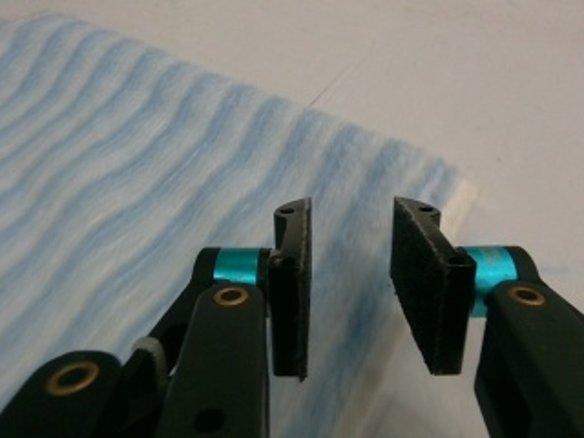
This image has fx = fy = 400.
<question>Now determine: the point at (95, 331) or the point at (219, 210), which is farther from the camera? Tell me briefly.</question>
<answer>My answer is the point at (219, 210).</answer>
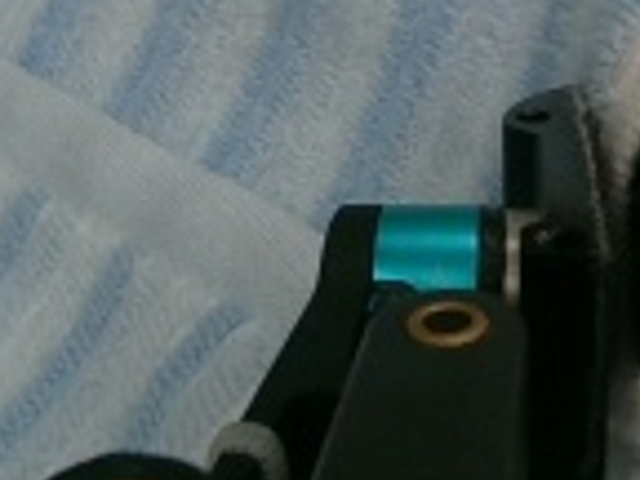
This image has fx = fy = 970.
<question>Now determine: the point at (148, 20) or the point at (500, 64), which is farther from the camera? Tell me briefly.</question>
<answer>My answer is the point at (148, 20).</answer>
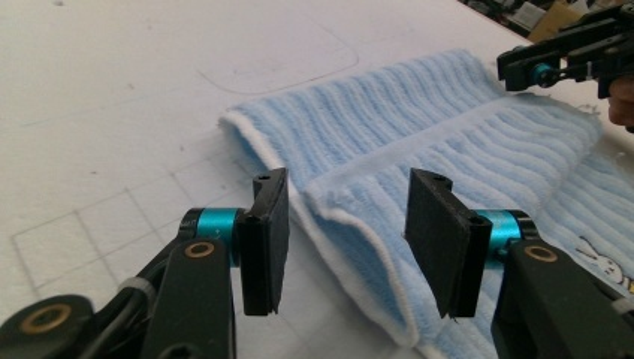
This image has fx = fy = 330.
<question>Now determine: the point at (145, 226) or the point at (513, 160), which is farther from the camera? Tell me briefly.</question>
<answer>My answer is the point at (513, 160).</answer>
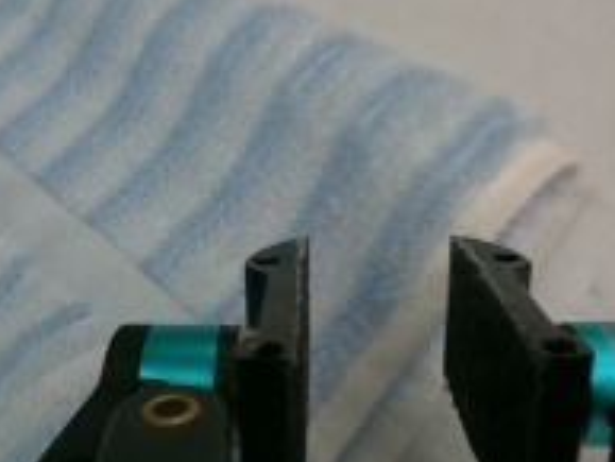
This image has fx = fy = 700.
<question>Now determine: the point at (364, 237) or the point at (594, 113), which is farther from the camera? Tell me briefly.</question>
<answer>My answer is the point at (594, 113).</answer>
